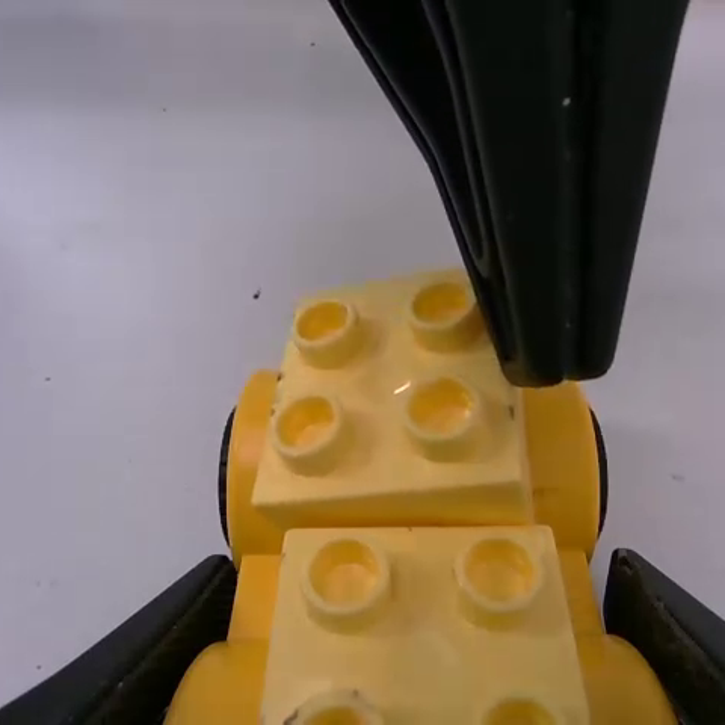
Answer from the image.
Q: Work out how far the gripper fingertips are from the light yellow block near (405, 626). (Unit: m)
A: roughly 0.032 m
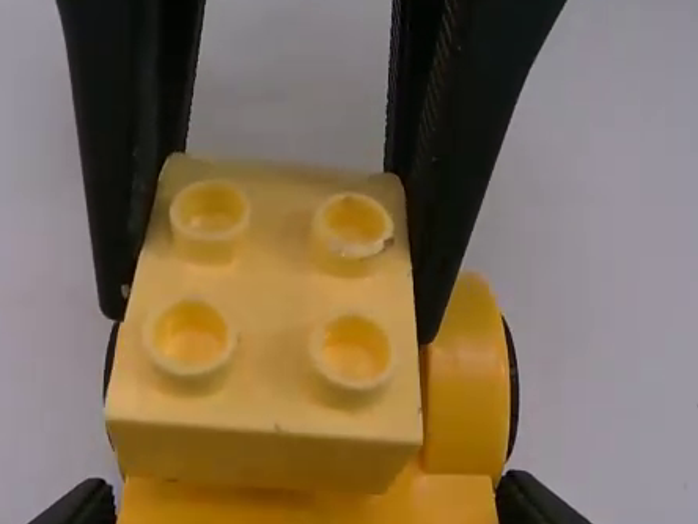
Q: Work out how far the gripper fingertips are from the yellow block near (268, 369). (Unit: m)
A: roughly 0.039 m
